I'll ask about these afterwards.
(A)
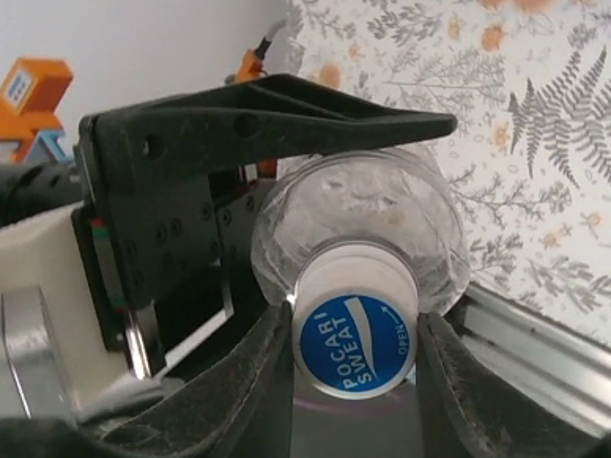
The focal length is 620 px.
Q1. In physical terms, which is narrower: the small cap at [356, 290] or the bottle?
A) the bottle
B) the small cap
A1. B)

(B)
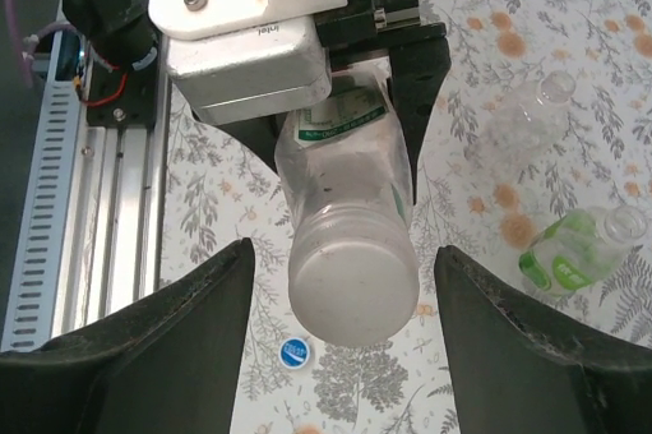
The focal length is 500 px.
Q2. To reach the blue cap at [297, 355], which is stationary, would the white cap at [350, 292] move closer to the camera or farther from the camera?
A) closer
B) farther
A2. B)

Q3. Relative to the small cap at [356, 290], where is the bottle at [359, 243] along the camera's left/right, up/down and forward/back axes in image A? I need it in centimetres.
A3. Right 0.0 centimetres; up 1.0 centimetres; forward 2.1 centimetres.

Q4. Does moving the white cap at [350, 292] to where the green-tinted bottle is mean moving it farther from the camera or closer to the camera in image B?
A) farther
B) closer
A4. A)

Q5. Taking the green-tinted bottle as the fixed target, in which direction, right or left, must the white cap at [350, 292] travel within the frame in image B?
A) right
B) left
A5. A)

